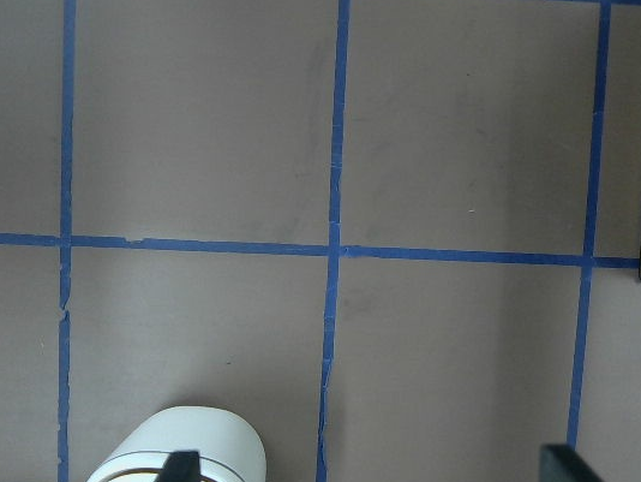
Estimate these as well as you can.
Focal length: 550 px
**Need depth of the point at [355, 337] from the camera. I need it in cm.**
51.5

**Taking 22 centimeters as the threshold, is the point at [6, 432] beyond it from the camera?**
yep

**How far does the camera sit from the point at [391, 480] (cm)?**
52.4

